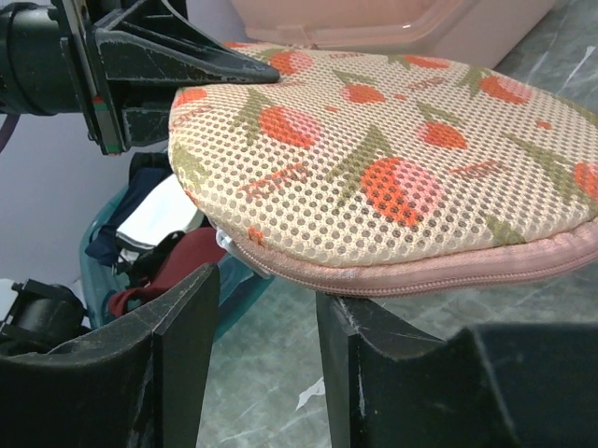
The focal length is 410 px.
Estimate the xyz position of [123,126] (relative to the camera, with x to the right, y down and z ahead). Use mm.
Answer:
(-89, -50, 202)

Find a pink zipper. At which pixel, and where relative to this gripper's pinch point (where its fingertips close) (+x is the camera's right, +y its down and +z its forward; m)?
[459, 271], offset (0.053, -0.006, -0.042)

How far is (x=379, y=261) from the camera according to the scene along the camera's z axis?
0.344 feet

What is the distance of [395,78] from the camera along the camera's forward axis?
19.3cm

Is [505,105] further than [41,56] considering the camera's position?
No

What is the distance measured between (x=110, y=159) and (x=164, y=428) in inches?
26.97

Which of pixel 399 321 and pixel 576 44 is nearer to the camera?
pixel 399 321

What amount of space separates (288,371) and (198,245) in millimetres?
177

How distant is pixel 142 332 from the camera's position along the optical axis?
8.1 centimetres

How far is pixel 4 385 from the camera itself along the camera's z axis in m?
0.04

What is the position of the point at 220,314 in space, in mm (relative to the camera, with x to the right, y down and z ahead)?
(-86, 98, 436)

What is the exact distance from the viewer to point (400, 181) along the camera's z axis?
12.2 cm

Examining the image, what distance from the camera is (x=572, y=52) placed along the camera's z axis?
0.41 meters

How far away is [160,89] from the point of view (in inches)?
7.55

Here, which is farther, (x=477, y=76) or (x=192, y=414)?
(x=477, y=76)

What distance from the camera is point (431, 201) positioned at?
0.12 metres

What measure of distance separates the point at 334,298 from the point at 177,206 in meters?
0.47

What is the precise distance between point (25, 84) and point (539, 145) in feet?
0.78
